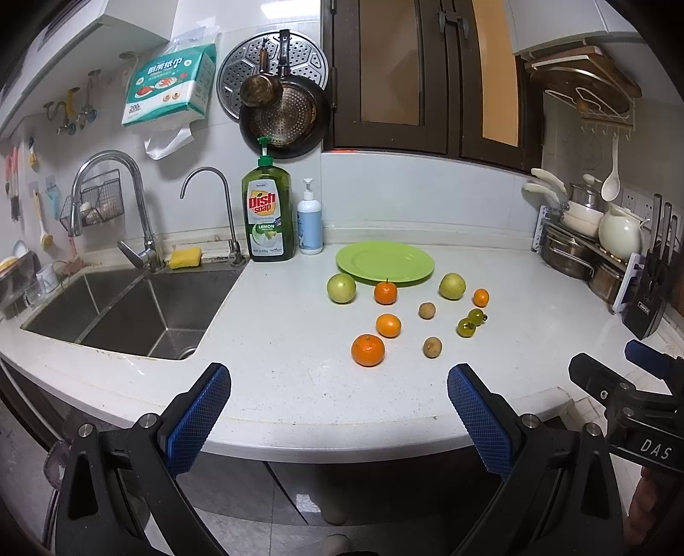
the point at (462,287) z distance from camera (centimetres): 44
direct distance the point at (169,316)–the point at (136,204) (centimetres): 38
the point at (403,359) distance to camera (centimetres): 33
